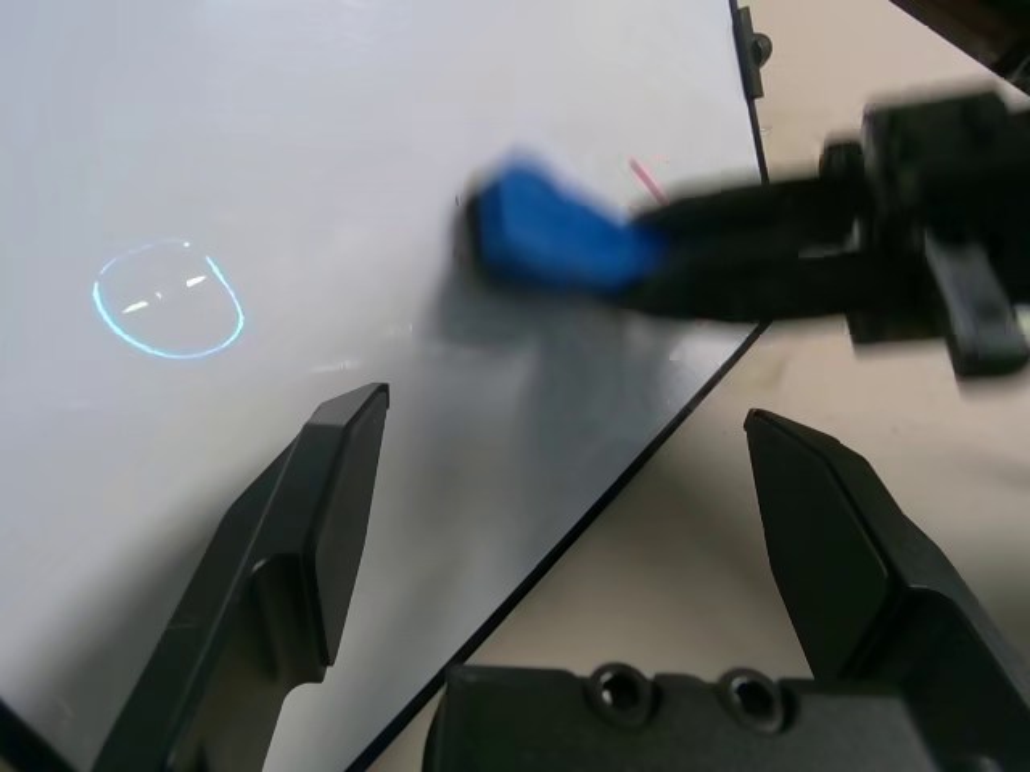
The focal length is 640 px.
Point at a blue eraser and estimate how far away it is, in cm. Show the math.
Pixel: (544, 240)
Edges: (475, 198), (626, 288)
Span in the image = sqrt((626 - 475)^2 + (288 - 198)^2) = 176 px
Actual span ≈ 5.2 cm
Depth = focal length * actual span / span in the image = 640 * 5.2 / 176 = 18.9 cm
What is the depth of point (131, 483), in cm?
11.6
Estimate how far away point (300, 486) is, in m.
0.087
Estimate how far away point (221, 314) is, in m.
0.126
